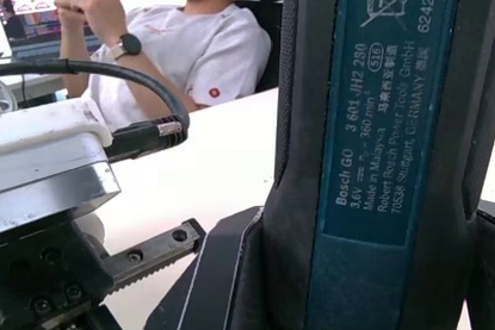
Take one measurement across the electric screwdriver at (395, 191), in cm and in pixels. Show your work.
Physical size ~ 3.2 cm
Edge pixels: (276, 182), (478, 198)
Size in pixels = sqrt((478 - 276)**2 + (198 - 182)**2) = 203 px
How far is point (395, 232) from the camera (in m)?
0.071
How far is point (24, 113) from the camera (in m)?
0.115
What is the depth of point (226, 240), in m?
0.077
